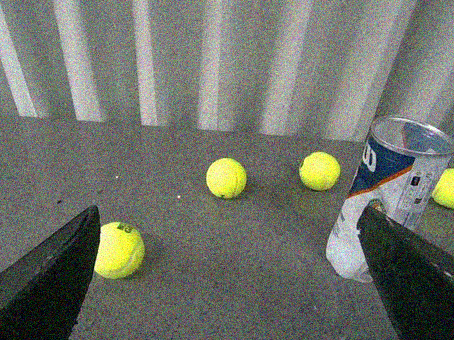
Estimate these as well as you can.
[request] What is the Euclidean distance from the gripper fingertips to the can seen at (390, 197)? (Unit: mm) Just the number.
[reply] 288
